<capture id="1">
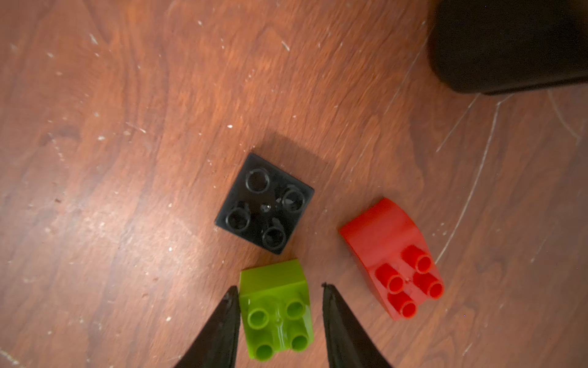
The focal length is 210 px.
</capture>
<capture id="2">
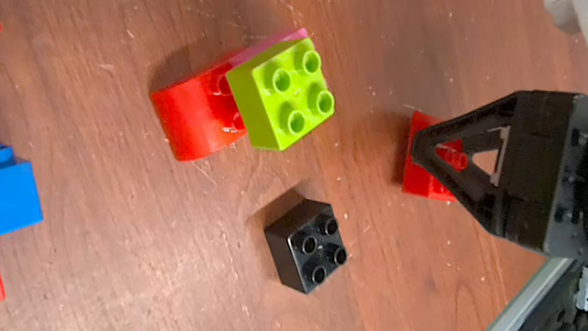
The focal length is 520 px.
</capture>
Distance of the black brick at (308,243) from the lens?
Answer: Approx. 26 centimeters
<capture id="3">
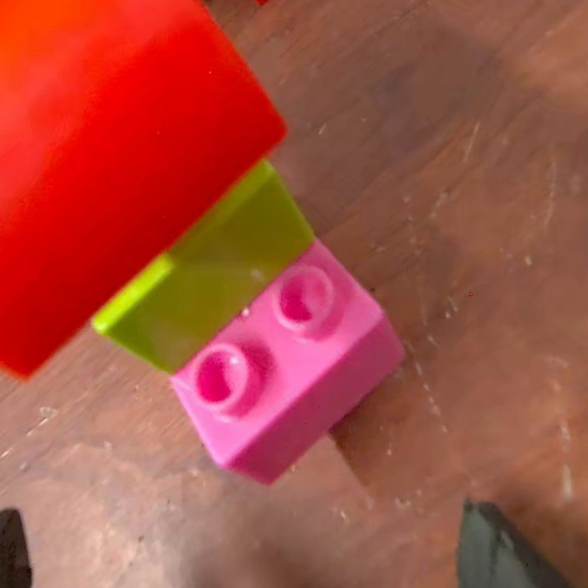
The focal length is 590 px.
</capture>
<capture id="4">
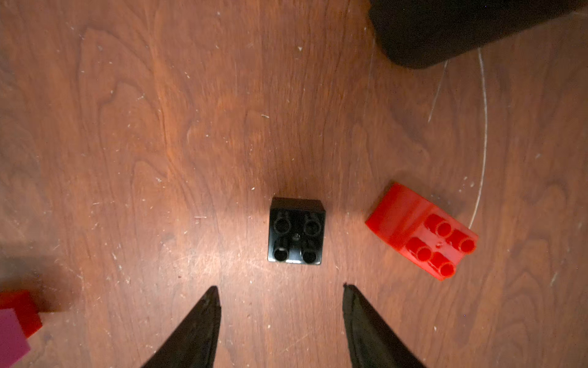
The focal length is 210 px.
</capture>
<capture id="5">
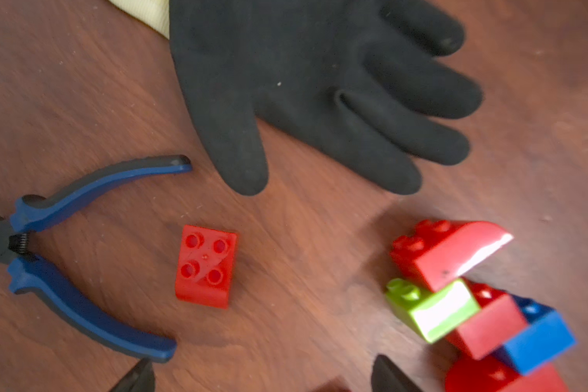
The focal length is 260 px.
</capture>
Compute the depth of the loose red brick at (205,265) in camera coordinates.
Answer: Approx. 16 centimeters
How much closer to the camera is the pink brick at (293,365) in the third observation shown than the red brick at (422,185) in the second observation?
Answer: 24 centimeters
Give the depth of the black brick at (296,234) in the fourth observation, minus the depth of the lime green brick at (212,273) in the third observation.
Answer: 4 centimeters
